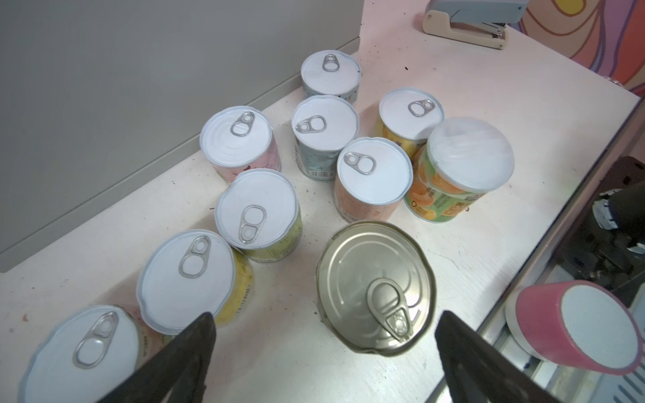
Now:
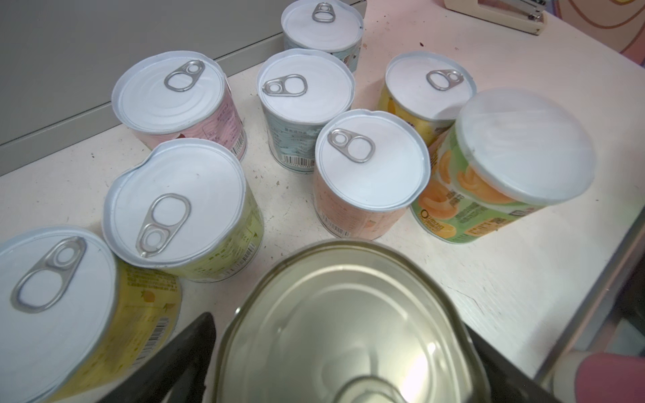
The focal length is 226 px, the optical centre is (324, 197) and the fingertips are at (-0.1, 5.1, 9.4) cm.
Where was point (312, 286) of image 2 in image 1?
[351, 243]
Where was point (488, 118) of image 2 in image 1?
[446, 140]
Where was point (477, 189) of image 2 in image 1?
[442, 185]
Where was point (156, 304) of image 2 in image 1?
[246, 275]
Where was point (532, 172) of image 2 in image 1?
[474, 172]
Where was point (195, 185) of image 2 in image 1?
[265, 199]
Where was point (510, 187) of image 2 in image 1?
[460, 183]
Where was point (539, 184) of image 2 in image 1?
[478, 180]
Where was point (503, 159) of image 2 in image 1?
[455, 166]
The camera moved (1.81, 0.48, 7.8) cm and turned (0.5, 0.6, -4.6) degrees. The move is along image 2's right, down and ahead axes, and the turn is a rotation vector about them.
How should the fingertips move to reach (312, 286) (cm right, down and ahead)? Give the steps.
Same point in image 1: (351, 243)
Lens distortion: small
With the camera's turn undone = (351, 243) rotated by (-0.5, -0.6, 4.6) degrees = (345, 247)
Parallax in y = 247 - 286 = -39 px
Pixels from centre = 247 - 197 = 50 px
Depth = (focal length · move down - pixels from centre · move ahead) / parallax = (226 · 0.48 - 50 · 7.8) / (-39) = (108.48 - 390) / (-39) = -281.52 / (-39) = 7.2 cm
Right of the camera ≈ -0.4 cm
Down from the camera ≈ 2.6 cm
From the fingertips = (right, down, depth) - fingertips = (-0.4, 2.6, 7.2) - (-0.1, 5.1, 9.4) = (-0.3, -2.5, -2.2) cm
If I closed now, would that point be between the fingertips? no
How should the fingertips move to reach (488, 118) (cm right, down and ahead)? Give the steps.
Same point in image 1: (446, 140)
Lens distortion: small
With the camera's turn undone = (446, 140) rotated by (-0.5, -0.6, 4.6) degrees = (447, 152)
Parallax in x = 447 - 488 = -41 px
Pixels from centre = 447 - 324 = 123 px
Depth = (focal length · move right - pixels from centre · move ahead) / parallax = (226 · 1.81 - 123 · 7.8) / (-41) = (409.06 - 959.4) / (-41) = -550.34 / (-41) = 13.4 cm
Right of the camera ≈ 9.7 cm
Down from the camera ≈ -4.4 cm
From the fingertips = (right, down, depth) - fingertips = (9.7, -4.4, 13.4) - (-0.1, 5.1, 9.4) = (9.8, -9.5, 4.0) cm
If I closed now, would that point be between the fingertips? no
